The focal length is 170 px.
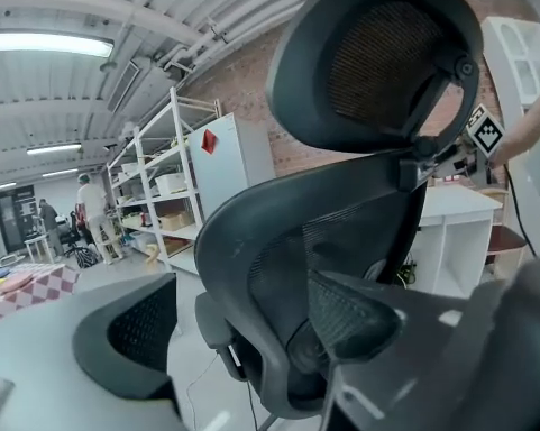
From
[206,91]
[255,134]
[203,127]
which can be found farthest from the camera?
[206,91]

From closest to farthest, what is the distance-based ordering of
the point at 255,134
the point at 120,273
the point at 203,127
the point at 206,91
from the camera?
the point at 203,127 < the point at 255,134 < the point at 206,91 < the point at 120,273

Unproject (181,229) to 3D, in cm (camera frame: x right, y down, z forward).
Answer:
(-101.6, 18.3, 180.5)

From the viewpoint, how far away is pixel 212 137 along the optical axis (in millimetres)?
1134

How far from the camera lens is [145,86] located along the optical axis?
5.093ft

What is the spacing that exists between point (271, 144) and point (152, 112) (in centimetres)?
237.7

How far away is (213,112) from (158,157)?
0.814 metres

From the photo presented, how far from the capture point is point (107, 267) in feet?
8.005

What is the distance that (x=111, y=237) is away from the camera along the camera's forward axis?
2440 millimetres

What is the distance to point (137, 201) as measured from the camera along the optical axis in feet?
6.885

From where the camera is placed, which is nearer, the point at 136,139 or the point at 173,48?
the point at 173,48

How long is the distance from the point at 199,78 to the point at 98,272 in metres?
3.920

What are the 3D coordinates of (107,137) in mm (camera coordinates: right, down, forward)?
(-4279, -1962, 2971)

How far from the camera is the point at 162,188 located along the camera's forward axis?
167.4cm

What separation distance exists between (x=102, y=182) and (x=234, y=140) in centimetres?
641.4

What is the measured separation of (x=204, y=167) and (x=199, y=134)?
28.3cm

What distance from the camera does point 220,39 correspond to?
3.773 feet

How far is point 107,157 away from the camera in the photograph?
3721 millimetres

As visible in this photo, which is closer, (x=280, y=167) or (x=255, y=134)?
(x=255, y=134)

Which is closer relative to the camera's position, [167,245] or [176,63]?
[176,63]

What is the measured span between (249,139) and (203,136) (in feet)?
1.196

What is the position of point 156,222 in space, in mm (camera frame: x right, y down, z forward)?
(-1502, 133, 1978)

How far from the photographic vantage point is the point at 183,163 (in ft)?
4.282
